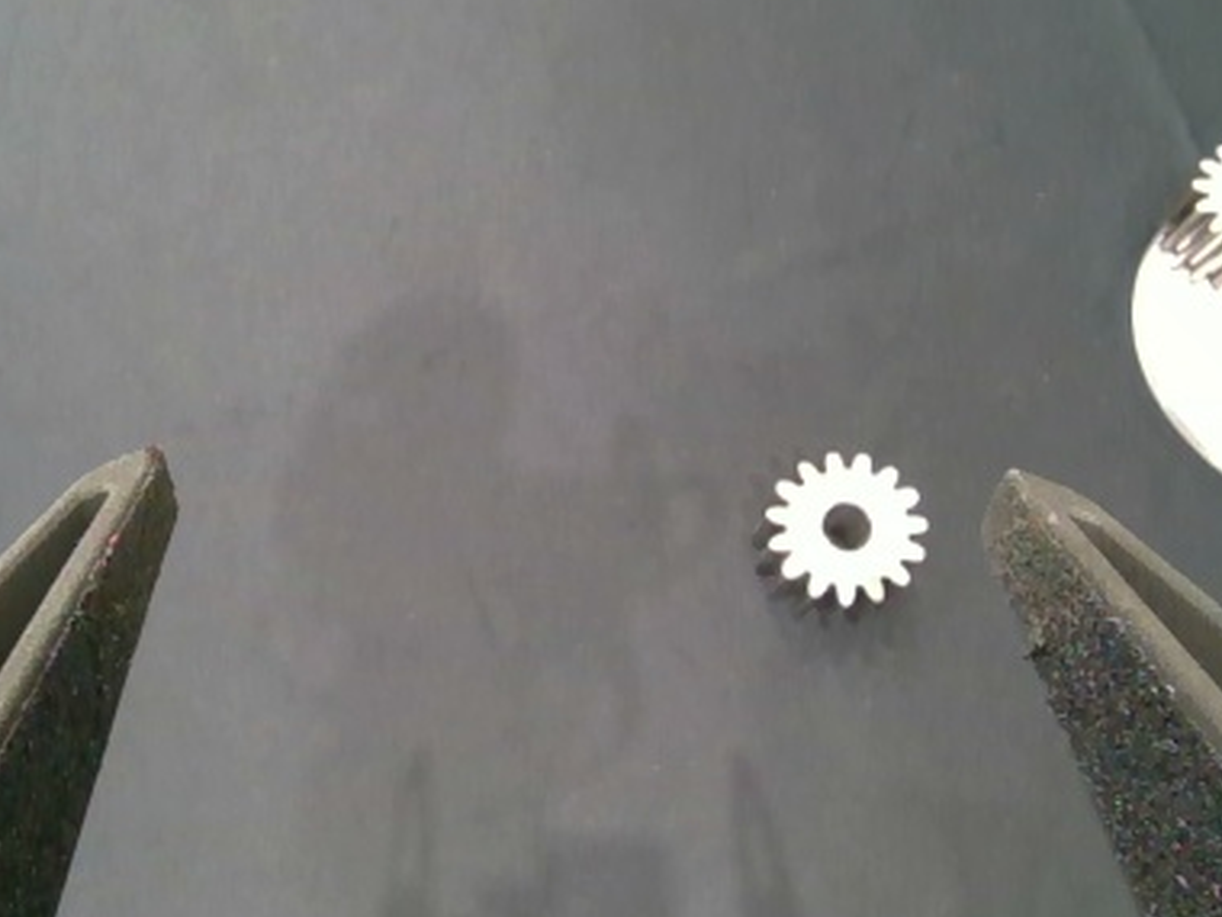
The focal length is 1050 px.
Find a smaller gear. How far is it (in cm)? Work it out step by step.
Location: (850, 548)
Opposite edges: (772, 522), (919, 537)
Size in the image = √((919 - 772)² + (537 - 522)²) = 148 px
Physical size ≈ 4.6 cm
Distance from the camera = focal length × physical size / size in the image = 1050 × 4.6 / 148 = 32.6 cm
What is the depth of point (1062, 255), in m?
0.379
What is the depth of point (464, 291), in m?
0.389
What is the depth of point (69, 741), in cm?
9.2
